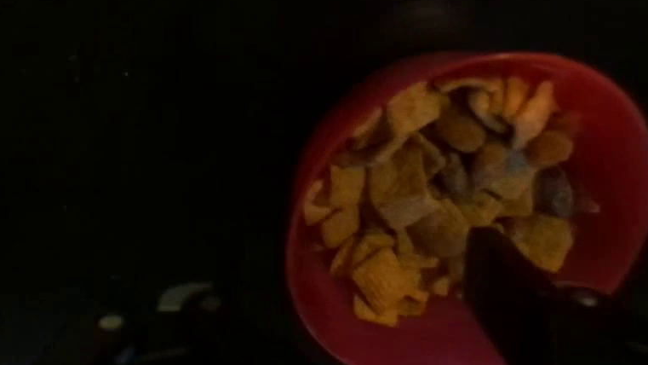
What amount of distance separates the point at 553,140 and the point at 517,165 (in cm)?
1.5

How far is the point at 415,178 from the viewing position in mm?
230

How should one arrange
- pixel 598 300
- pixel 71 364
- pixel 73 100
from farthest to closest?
pixel 73 100
pixel 598 300
pixel 71 364

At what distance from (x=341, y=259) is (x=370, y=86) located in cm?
7.5

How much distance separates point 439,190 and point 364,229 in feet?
0.114

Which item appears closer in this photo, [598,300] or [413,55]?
[598,300]

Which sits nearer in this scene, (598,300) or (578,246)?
(598,300)

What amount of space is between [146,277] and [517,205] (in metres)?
0.145

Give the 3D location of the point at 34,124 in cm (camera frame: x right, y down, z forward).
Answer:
(-10.0, -2.0, 20.6)

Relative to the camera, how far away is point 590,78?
0.202 meters

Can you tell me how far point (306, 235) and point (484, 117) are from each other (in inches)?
3.15

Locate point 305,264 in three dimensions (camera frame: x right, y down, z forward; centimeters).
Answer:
(-0.8, 3.2, 24.7)

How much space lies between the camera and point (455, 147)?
0.230 m

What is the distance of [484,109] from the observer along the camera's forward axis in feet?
0.716

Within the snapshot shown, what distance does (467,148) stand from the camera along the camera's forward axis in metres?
0.226

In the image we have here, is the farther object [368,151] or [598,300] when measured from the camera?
[368,151]

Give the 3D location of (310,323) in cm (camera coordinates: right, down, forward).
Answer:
(-0.5, 5.1, 22.5)

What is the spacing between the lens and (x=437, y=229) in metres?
0.242

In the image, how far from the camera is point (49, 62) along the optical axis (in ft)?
0.649

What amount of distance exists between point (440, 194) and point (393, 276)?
38 mm

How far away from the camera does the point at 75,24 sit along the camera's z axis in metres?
0.195

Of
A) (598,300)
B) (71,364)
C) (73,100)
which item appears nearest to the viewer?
(71,364)

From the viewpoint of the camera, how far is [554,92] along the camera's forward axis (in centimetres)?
21.9
